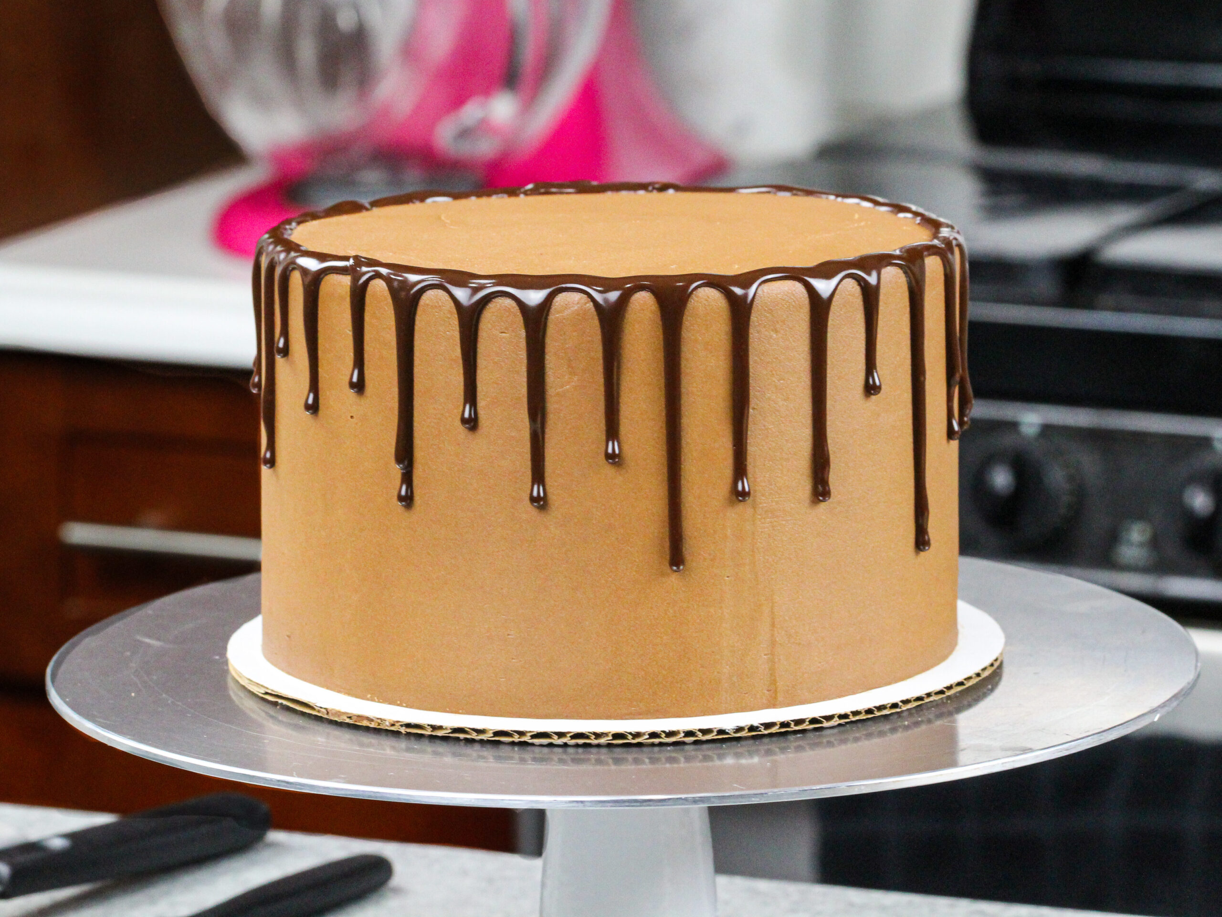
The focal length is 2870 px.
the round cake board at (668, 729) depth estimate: 75 cm
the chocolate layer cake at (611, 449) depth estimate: 74 cm
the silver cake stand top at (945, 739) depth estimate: 75 cm
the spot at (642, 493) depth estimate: 75 cm
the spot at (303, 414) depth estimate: 79 cm
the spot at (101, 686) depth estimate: 79 cm
